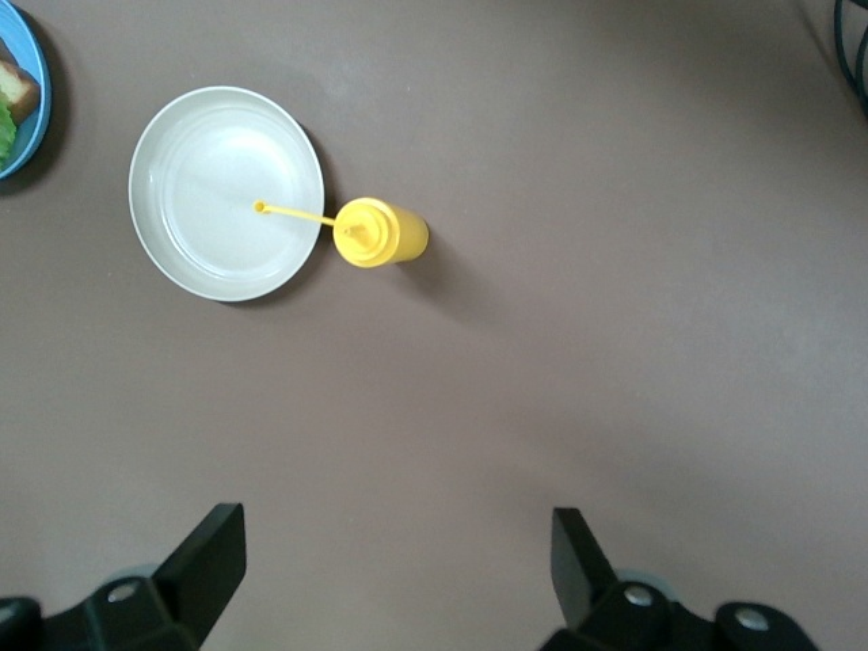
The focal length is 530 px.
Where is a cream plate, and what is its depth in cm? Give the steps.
Location: (221, 149)
Endpoints: (226, 87), (226, 300)
Apparent size = 300 - 87 = 213 px
True size: about 19.8 cm
Distance = focal length * true size / apparent size = 530 * 19.8 / 213 = 49.3 cm
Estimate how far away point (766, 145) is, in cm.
44.7
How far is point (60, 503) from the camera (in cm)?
59.9
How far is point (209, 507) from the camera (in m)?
0.576
